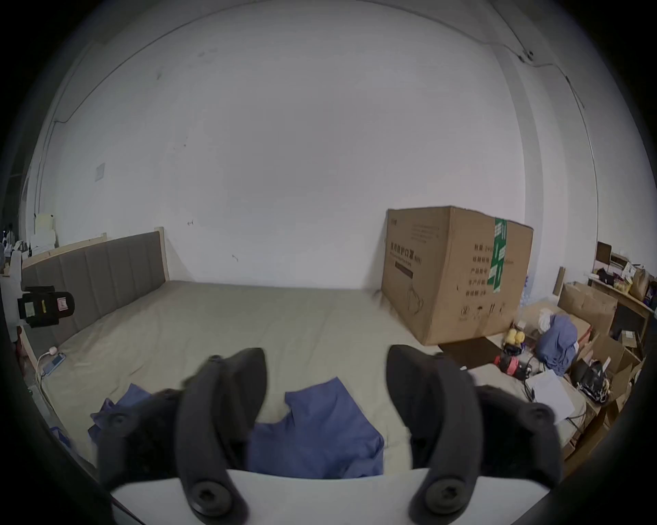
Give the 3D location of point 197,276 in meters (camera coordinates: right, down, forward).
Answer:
(-0.882, 0.092, 1.126)

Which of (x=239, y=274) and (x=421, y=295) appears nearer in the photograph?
(x=421, y=295)

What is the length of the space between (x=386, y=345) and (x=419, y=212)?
53.2cm

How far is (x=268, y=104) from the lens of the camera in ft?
2.947

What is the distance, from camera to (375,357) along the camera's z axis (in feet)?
1.864

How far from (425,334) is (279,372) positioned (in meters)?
0.512

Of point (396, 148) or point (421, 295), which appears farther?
point (396, 148)

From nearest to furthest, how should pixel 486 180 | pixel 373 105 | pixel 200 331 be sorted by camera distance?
pixel 200 331 → pixel 373 105 → pixel 486 180

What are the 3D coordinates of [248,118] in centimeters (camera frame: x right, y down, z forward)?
(-49.3, -89.1, 91.3)

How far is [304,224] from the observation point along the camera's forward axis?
1.094m

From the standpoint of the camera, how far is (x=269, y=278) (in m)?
1.155

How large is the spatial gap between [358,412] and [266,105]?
1490 mm

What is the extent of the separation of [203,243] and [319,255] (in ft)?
2.459

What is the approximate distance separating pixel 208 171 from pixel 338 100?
2.991ft

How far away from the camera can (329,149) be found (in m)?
0.998

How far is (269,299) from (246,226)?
458mm

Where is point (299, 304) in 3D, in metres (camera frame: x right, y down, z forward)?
(-0.140, 0.201, 0.921)

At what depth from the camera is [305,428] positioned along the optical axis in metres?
0.314

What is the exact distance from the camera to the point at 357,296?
3.463 feet

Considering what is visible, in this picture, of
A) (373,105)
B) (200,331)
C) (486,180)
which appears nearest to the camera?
(200,331)

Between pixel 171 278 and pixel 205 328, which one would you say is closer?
pixel 205 328

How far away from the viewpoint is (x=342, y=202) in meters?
1.077

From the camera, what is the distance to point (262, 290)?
106.6 cm
